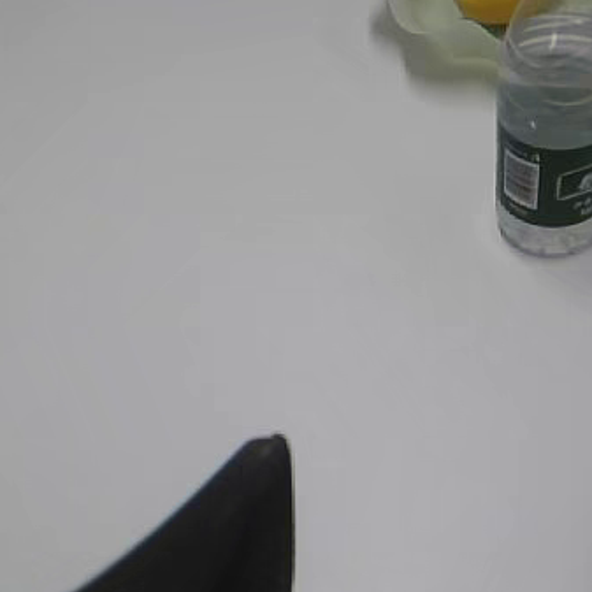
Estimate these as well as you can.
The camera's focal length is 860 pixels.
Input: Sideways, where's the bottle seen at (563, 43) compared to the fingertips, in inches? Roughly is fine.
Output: About 2 in to the right, I think.
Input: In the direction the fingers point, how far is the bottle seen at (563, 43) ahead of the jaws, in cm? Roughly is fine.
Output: 28 cm or so.
